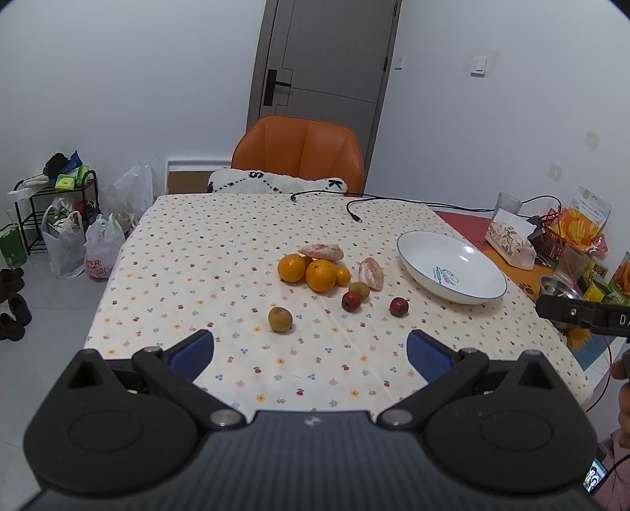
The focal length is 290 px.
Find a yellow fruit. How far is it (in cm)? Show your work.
Location: (320, 272)
Opposite edges: (321, 259), (321, 292)
Size in pixels = 292 - 259 = 33 px
Physical size: about 4.2 cm
Depth = focal length * physical size / size in pixels = 290 * 4.2 / 33 = 36.9 cm
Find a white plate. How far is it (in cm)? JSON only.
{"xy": [445, 265], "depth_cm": 49.6}
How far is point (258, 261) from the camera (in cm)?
42.4
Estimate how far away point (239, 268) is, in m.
0.404
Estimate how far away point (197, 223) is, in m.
0.498
